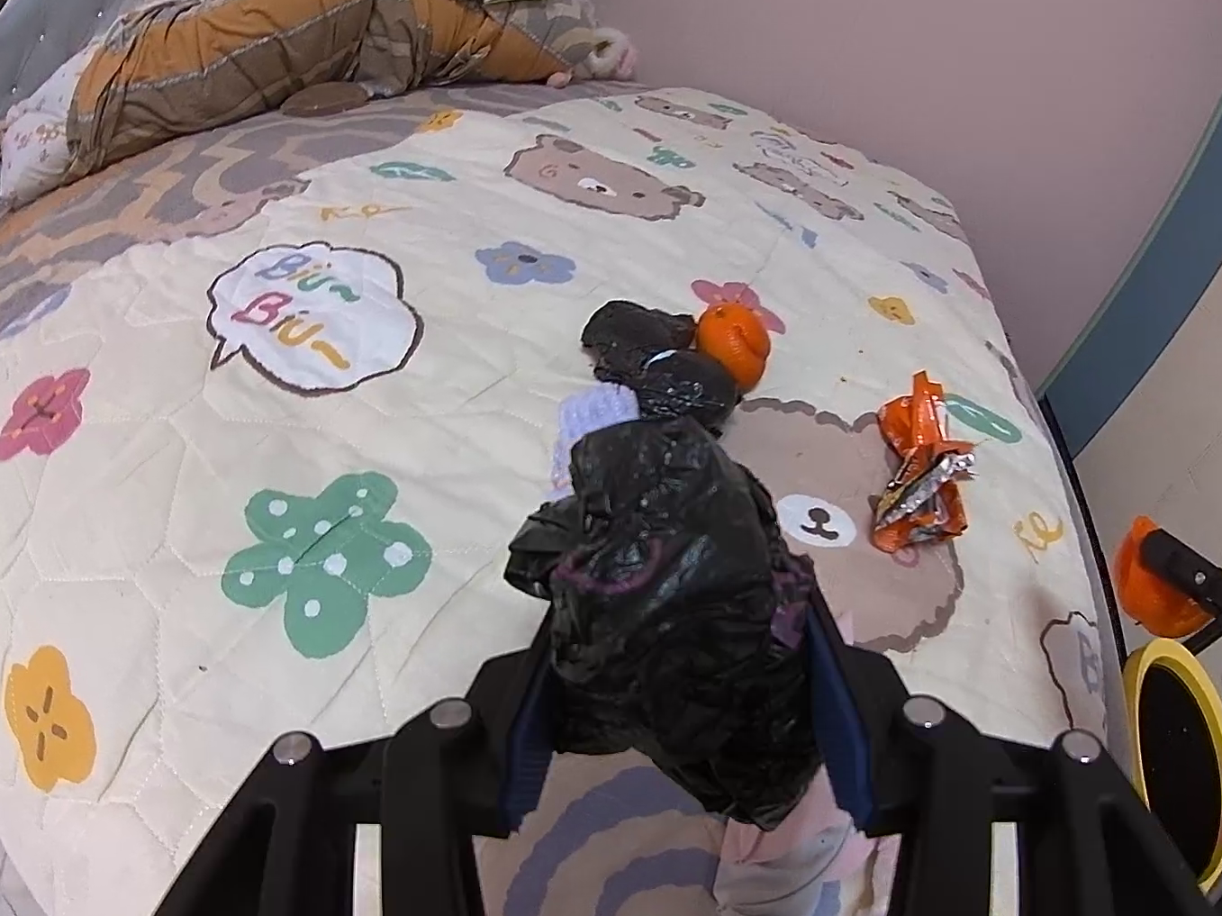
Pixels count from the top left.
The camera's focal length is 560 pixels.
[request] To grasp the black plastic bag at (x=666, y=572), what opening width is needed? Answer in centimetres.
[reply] I'd put it at 4.4 cm.
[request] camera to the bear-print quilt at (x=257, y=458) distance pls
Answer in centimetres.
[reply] The depth is 21.0 cm.
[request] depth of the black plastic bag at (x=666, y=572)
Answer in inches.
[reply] Maybe 3.4 in.
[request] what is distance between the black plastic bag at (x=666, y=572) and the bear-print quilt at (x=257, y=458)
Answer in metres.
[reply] It comes to 0.241 m.
